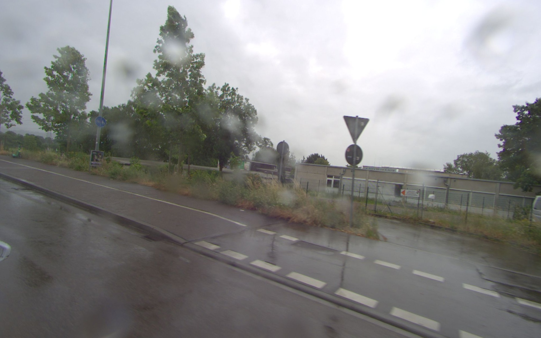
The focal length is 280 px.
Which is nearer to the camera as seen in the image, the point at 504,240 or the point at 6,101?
the point at 504,240

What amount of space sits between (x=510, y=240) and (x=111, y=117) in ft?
229

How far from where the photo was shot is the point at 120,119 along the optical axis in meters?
54.1

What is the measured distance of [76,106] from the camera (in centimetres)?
1993

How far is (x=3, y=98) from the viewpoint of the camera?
26.7 meters

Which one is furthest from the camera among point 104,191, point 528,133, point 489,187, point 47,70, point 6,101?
point 528,133

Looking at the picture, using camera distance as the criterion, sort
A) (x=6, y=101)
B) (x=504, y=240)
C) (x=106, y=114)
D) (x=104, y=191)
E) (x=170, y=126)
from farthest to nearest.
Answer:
(x=106, y=114) > (x=6, y=101) > (x=170, y=126) > (x=504, y=240) > (x=104, y=191)

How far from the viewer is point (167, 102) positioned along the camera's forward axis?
13055 millimetres

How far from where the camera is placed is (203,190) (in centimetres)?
1065

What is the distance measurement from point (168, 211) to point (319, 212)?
4390 millimetres

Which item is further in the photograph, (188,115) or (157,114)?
(188,115)

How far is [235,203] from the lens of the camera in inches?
380

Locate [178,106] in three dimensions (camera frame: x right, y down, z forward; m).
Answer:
(-4.91, -3.54, 14.69)

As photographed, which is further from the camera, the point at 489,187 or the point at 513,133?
the point at 513,133

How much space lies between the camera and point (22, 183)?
10284 mm

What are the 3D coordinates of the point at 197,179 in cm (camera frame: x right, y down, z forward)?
(-327, 12, 1230)

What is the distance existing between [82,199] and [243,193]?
493cm

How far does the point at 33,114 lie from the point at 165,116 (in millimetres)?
13257

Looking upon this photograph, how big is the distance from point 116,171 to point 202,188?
20.3ft

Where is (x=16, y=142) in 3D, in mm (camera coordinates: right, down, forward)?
(-18805, -2446, 20457)

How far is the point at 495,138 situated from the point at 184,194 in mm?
50015

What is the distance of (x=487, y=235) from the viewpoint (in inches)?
440

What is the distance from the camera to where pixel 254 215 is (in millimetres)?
8566
